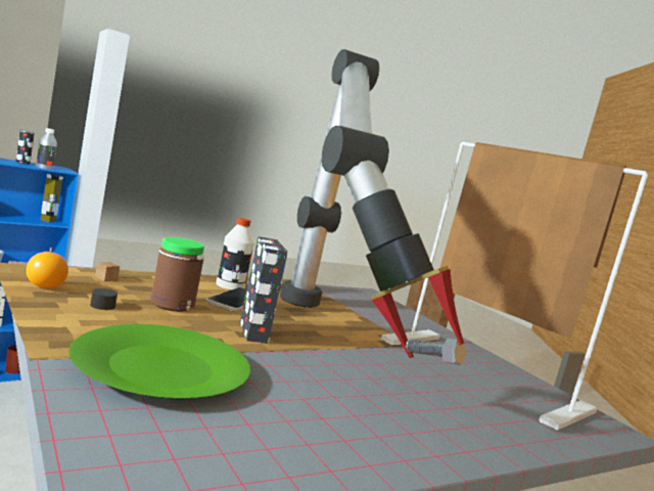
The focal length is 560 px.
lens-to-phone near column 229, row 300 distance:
1099 millimeters
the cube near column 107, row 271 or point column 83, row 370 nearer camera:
Point column 83, row 370
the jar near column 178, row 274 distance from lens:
967 millimeters
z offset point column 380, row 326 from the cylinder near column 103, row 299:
278 millimeters
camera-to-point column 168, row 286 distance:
969 millimeters
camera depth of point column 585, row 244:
903 millimeters
